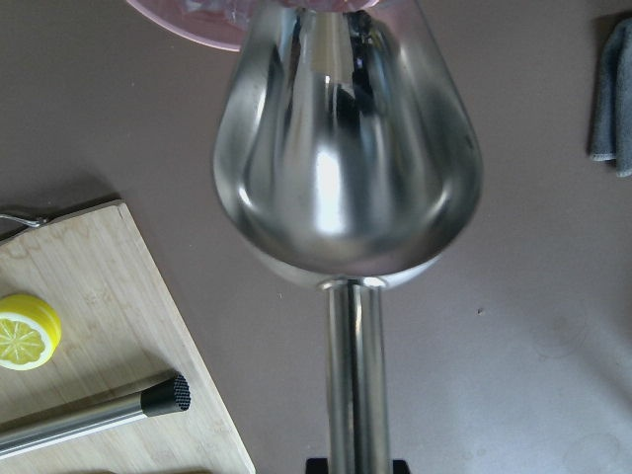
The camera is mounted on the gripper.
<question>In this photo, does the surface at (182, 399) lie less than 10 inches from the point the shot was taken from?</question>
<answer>No</answer>
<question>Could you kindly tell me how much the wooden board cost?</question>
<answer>I can't tell from the photo.</answer>
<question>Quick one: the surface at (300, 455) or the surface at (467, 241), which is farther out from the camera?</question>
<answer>The surface at (300, 455)</answer>
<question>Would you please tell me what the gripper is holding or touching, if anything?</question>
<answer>The gripper appears to be holding a shiny metal scoop by its handle.</answer>
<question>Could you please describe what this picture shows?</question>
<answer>A shiny metal scoop is seen up close above a brownish-grey surface, with a wooden board holding a cut lemon and a metal tool with a black end on the left, part of a pink object at the top, and a grey cloth at the right.</answer>
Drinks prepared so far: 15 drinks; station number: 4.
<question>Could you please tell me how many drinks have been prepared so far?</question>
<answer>So far, 15 drinks have been prepared.</answer>
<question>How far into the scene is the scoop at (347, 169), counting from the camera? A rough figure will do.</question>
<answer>Around 5 inches</answer>
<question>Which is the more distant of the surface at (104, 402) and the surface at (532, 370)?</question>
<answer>The surface at (532, 370)</answer>
